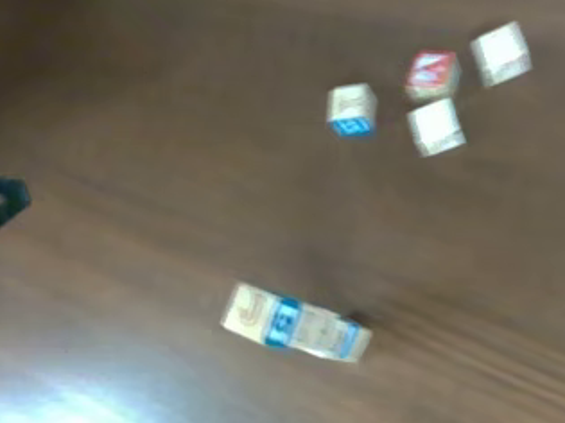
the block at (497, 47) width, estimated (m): 0.04
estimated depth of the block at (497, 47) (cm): 46
